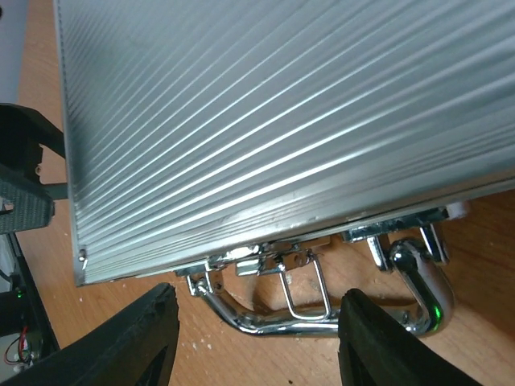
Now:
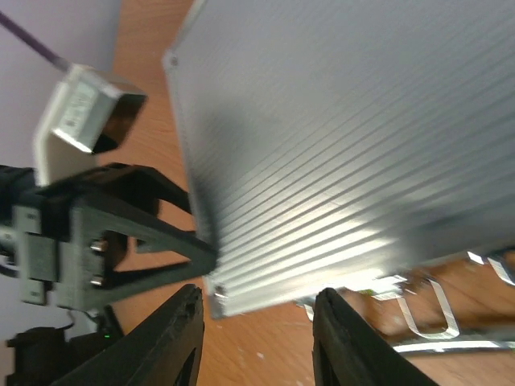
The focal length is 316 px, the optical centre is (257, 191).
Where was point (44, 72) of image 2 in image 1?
out of view
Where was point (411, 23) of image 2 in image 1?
out of view
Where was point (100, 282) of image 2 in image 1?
out of view
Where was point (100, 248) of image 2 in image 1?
out of view
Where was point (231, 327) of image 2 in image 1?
[135, 286]
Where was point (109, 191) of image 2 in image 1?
out of view
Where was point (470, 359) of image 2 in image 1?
hidden
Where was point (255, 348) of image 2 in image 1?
hidden
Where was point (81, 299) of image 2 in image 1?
out of view
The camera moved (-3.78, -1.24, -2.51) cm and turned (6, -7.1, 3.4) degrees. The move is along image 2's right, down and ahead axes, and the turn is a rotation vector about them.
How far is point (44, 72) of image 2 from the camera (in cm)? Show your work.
Match in image 1: out of view, so can't triangulate
Depth ≈ 59.1 cm
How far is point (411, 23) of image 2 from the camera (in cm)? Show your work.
Match in image 1: out of view, so can't triangulate
Depth ≈ 11.3 cm
